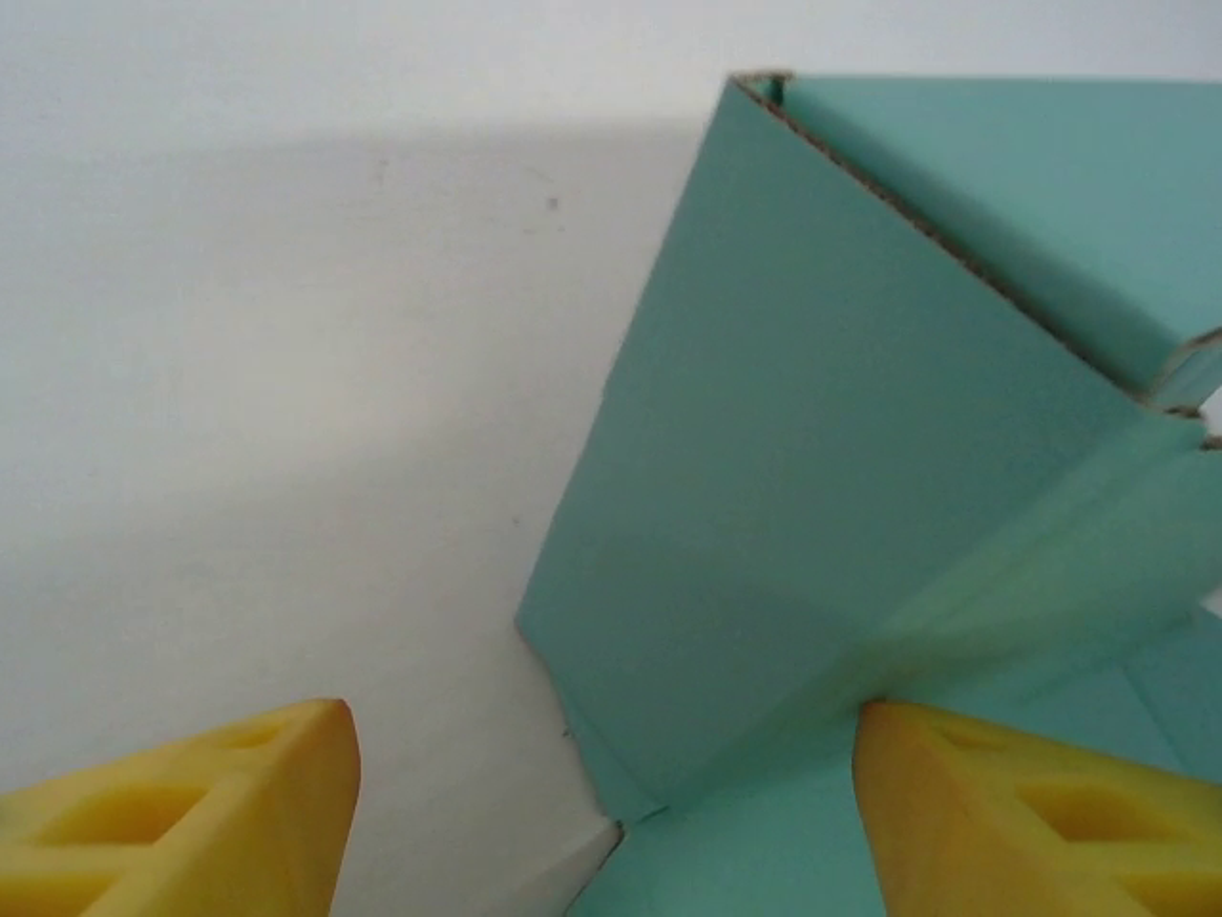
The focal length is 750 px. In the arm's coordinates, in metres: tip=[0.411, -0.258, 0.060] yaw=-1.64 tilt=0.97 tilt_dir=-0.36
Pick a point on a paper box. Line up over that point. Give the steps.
Paper box: pixel (821, 438)
Going straight down, the gripper lands at: (529, 760)
Error right in the picture ≈ 0.002 m
Error up in the picture ≈ 0.022 m
Picture right, in the arm's axes = (cos(yaw), sin(yaw)) = (cos(-1.64), sin(-1.64)) = (-0.069, -0.998)
Picture up, in the arm's axes = (-sin(yaw), cos(yaw)) = (0.998, -0.069)
Move = error right * picture right + error up * picture up = 0.002 * (-0.069, -0.998) + 0.022 * (0.998, -0.069) = (0.022, -0.004) m
Target = tip + move = (0.411, -0.258) + (0.022, -0.004) = (0.433, -0.262) m
Length of the move = sqrt(0.022^2 + (-0.004)^2) = 0.022 m
Lined up before moving (within 0.02 m)? 0.022 >= 0.02, so no
